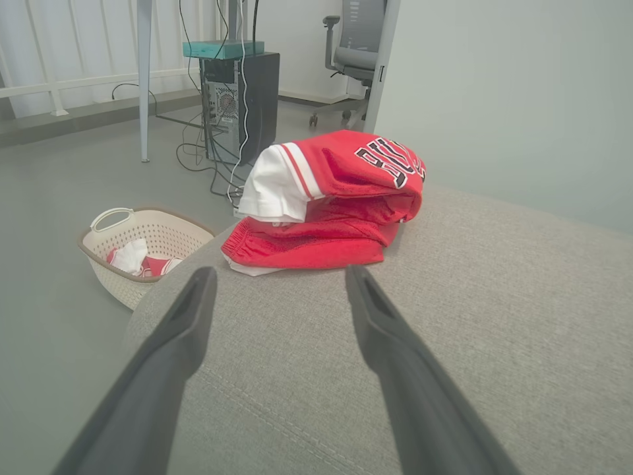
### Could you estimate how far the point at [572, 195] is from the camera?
It's about 75.7cm away.

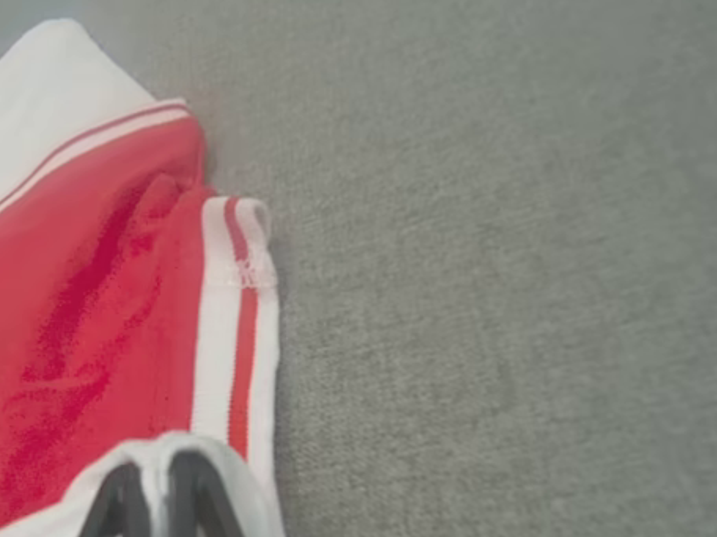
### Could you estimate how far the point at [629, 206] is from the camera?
It's about 14.9cm away.

